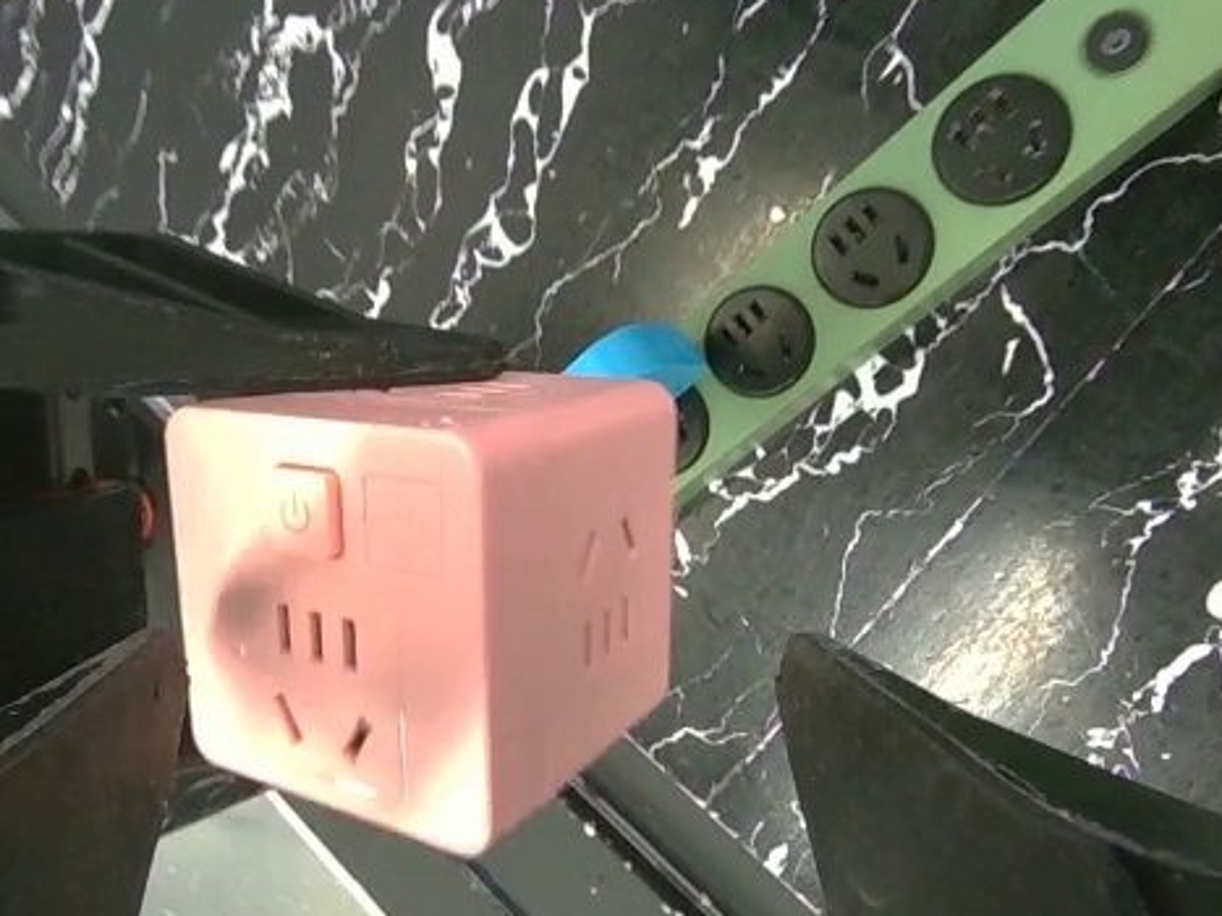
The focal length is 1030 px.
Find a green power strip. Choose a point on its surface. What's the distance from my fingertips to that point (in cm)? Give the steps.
Where the fingertips would meet: at (479, 652), depth ≈ 14.9 cm
Green power strip: at (1157, 17), depth ≈ 26.9 cm
Forward = object depth - fingertip depth = 26.9 - 14.9 = 12.0 cm
Right of the fingertips ≈ 17.9 cm
Down from the fingertips ≈ -15.3 cm
Straight-line distance = √(forward² + right² + down²) = √(12.0² + 17.9² + (-15.3)²) = 26.4 cm
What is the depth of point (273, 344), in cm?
15.9
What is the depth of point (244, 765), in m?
0.163
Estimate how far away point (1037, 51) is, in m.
0.285
